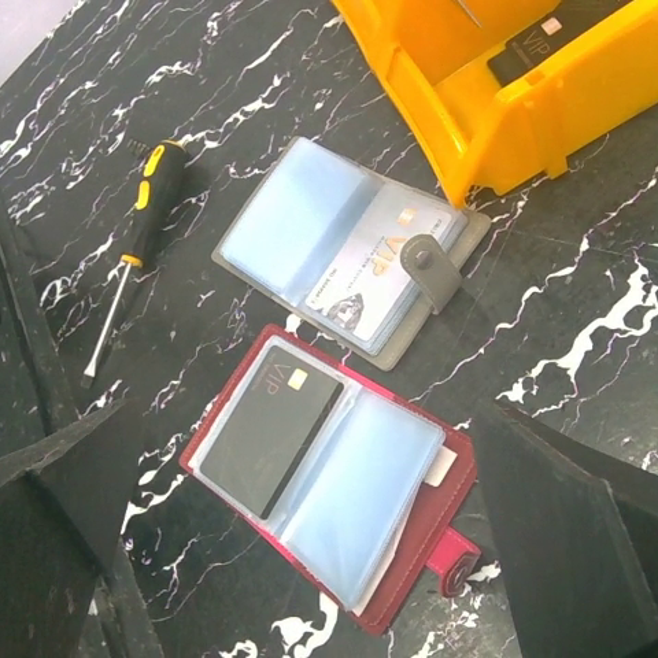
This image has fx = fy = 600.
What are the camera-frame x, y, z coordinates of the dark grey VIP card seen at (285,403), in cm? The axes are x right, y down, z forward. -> (-1.6, 3.9, 33.5)
